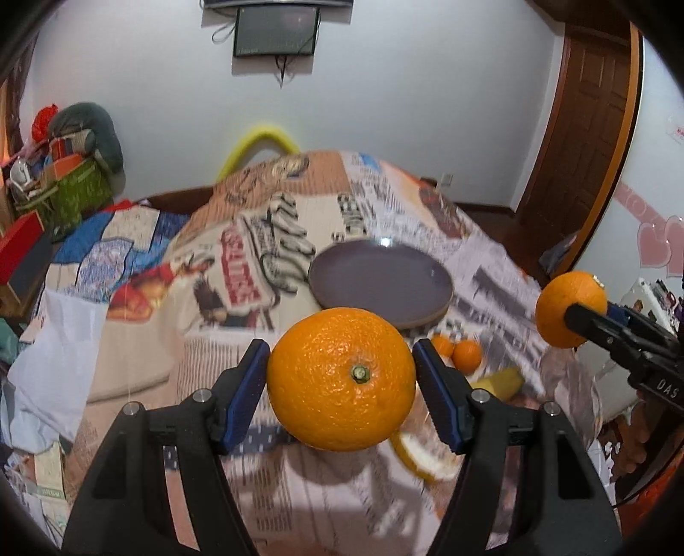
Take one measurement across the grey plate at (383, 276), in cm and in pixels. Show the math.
Real size ≈ 19.2 cm
Edges: (313, 261), (450, 299)
Size in the image = √((450 - 313)² + (299 - 261)²) = 142 px
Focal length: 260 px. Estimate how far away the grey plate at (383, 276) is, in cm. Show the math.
Depth = focal length × real size / size in the image = 260 × 19.2 / 142 = 35.2 cm
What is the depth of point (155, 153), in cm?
107.2
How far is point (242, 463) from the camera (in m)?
0.158
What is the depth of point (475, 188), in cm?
185.2
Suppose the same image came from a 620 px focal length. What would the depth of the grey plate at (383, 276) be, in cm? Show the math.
Depth = focal length × real size / size in the image = 620 × 19.2 / 142 = 83.8 cm
